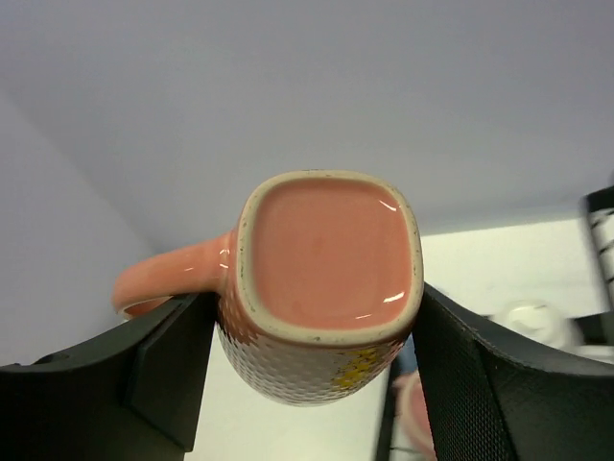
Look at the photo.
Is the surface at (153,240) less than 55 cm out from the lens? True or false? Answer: false
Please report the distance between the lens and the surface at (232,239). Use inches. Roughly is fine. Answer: 4 in
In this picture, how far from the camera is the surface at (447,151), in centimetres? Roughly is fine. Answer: 56 cm
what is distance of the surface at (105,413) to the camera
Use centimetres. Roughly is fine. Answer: 7 cm
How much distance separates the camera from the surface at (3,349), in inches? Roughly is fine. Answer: 27 in
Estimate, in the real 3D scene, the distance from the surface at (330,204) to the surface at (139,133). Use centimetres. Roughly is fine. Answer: 70 cm
